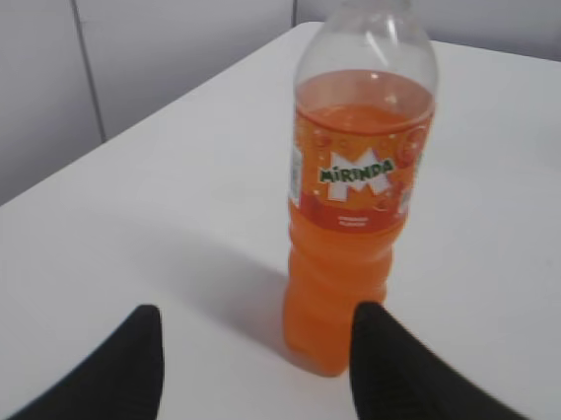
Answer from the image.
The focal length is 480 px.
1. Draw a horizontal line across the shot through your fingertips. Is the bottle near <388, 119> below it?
No
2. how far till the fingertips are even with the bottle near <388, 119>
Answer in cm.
Approximately 10 cm
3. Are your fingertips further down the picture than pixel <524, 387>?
No
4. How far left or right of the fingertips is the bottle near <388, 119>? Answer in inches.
Right: 2 in
